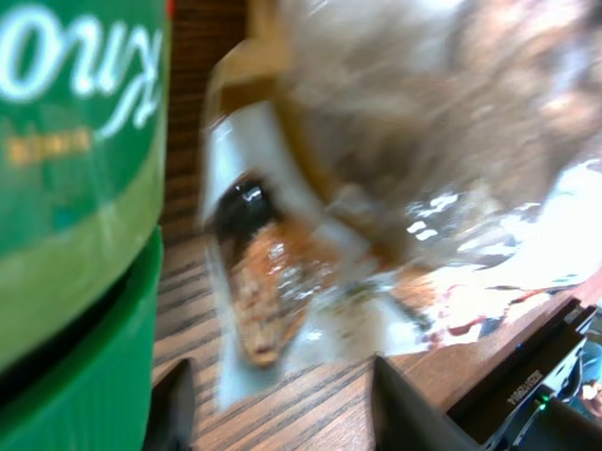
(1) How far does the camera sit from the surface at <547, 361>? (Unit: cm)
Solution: 31.0 centimeters.
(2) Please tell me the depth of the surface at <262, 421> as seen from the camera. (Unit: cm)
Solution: 14.8 centimeters.
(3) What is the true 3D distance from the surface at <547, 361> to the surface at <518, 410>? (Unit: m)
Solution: 0.053 meters.
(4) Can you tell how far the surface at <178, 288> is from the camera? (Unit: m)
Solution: 0.102 meters.
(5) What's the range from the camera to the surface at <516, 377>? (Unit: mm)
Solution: 297 millimeters.
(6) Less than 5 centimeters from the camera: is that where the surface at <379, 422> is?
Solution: No.
